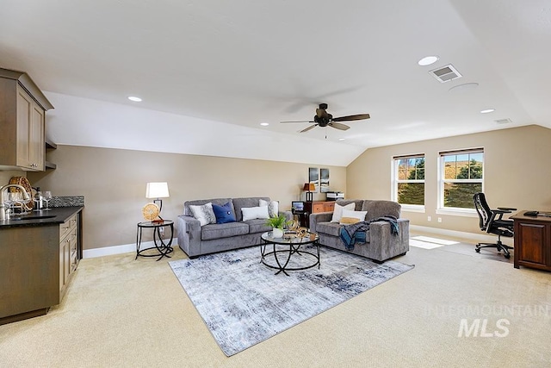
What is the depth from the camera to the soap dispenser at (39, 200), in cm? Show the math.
Edges: (37, 187), (40, 210)
Physical size parallel to the image plane ≈ 32.6 cm
Size in pixels = √((40 − 37)² + (210 − 187)²) = 23 px
Focal length ≈ 250 px
Depth = focal length × physical size / size in pixels = 250 × 32.6 / 23 = 354.3 cm
